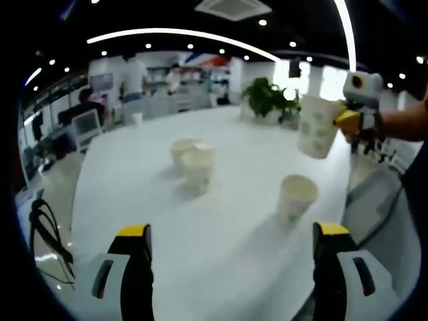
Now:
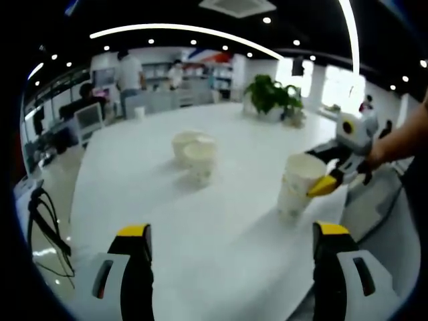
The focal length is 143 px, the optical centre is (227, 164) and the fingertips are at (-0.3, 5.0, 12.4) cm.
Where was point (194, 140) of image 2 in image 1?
[192, 147]
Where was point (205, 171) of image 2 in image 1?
[204, 179]
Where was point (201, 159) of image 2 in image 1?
[199, 166]
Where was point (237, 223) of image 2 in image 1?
[236, 229]
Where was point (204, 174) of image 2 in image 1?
[203, 182]
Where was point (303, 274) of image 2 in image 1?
[304, 277]
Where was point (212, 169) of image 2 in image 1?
[210, 176]
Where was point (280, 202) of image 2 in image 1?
[279, 208]
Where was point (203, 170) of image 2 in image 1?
[202, 178]
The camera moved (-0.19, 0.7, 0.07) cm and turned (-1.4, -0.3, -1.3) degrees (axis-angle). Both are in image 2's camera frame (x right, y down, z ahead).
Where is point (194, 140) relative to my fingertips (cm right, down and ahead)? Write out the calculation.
Same point in image 1: (192, 147)
Lens distortion: small
Without the rotation = (192, 147) rotated by (1.4, 0.3, 1.3) degrees = (193, 143)
Parallax in y = 143 − 140 = 3 px, too small to triangulate
Depth by eye ≈ 34.5 cm
Right of the camera ≈ -8.2 cm
Down from the camera ≈ -5.8 cm
Offset = (right, down, depth) − fingertips = (-8.2, -5.8, 34.5) − (-0.3, 5.0, 12.4) = (-7.9, -10.8, 22.1) cm
If I closed now, would that point be between the fingertips? no
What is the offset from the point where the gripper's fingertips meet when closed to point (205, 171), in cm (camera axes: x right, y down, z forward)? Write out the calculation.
Same point in image 1: (204, 179)
Lens distortion: small
Without the rotation = (204, 179) rotated by (1.4, 0.3, 1.3) degrees = (205, 175)
Parallax in y = 175 − 171 = 4 px, too small to triangulate
Depth by eye ≈ 30.3 cm
Right of the camera = (x − centre x) × depth ÷ focal length = (205 − 227) × 30.3 ÷ 143 = -4.7 cm
Down from the camera = (y − centre y) × depth ÷ focal length = (171 − 164) × 30.3 ÷ 143 = 1.5 cm
Offset = (right, down, depth) − fingertips = (-4.7, 1.5, 30.3) − (-0.3, 5.0, 12.4) = (-4.4, -3.5, 17.9) cm
If I closed now, would that point be between the fingertips? no
